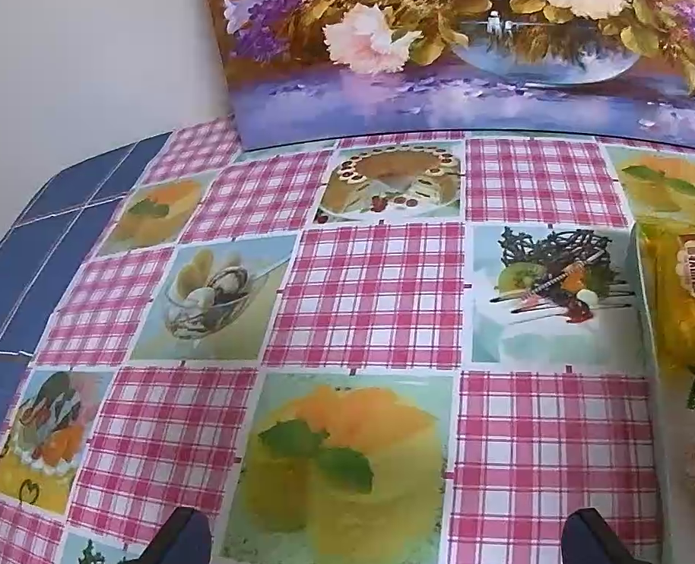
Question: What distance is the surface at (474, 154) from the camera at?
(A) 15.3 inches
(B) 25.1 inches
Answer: A

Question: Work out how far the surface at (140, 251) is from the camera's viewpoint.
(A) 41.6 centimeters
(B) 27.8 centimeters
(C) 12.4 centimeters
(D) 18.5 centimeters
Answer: A

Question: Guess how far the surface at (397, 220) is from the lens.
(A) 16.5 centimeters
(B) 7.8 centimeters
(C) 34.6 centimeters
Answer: C

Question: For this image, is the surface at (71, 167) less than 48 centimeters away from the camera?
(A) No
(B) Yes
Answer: A

